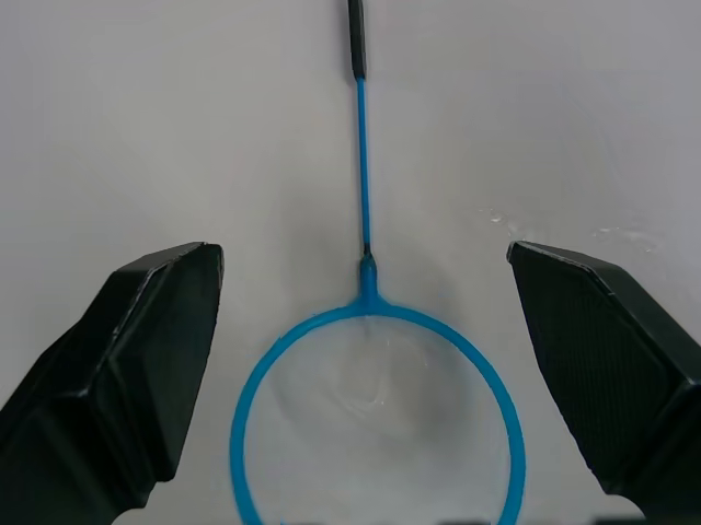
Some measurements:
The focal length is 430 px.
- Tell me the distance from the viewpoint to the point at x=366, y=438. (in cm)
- 13.8 centimeters
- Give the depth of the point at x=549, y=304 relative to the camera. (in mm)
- 83 millimeters
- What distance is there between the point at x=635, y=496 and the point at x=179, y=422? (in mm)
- 72 millimeters
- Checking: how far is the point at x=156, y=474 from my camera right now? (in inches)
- 2.7 inches
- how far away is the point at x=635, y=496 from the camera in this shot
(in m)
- 0.062 meters
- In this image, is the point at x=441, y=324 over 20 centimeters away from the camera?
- No
